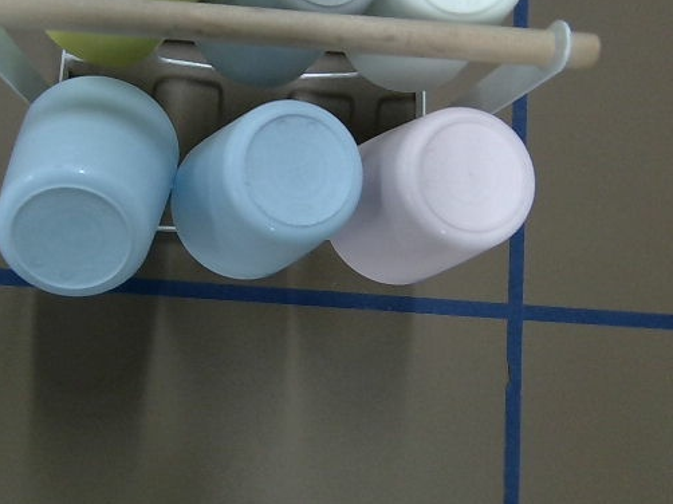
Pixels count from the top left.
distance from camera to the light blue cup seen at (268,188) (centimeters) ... 23.4
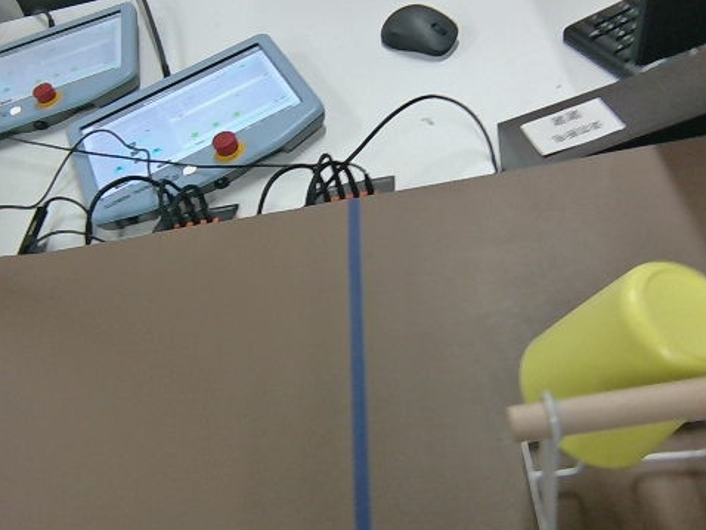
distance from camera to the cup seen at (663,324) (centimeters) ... 27.5
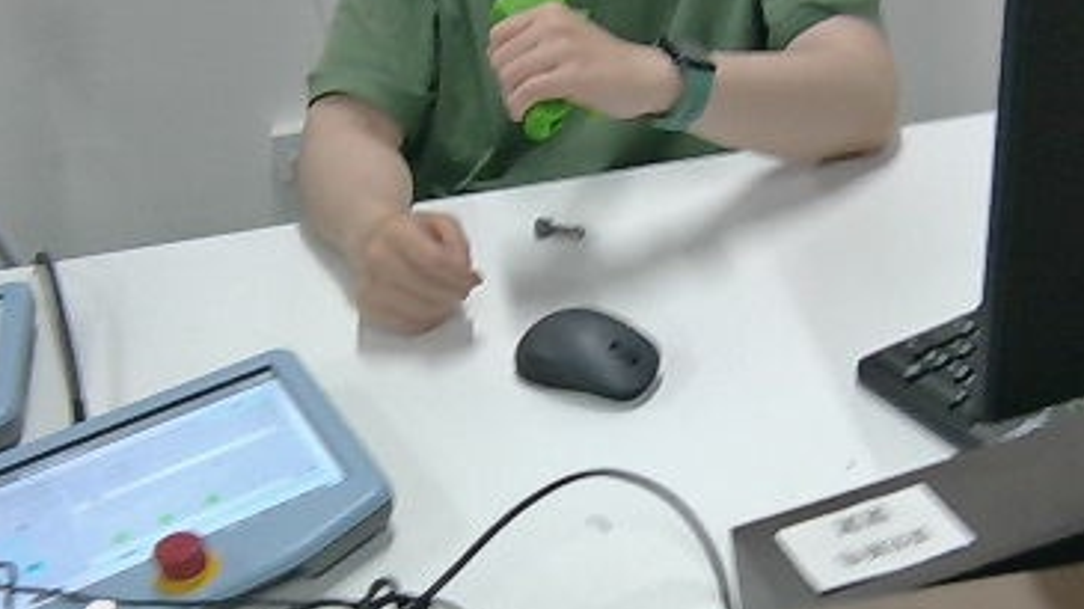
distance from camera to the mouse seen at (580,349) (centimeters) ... 90.6
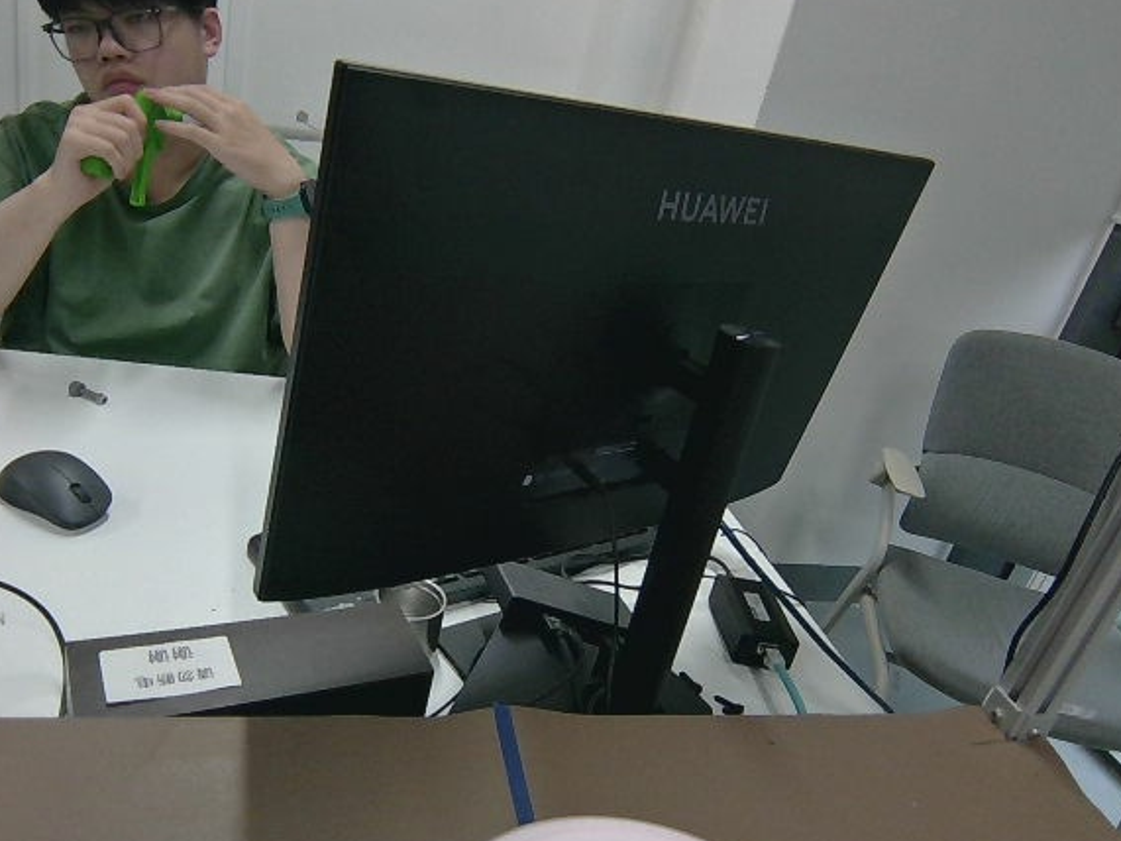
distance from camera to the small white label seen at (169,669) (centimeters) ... 57.9
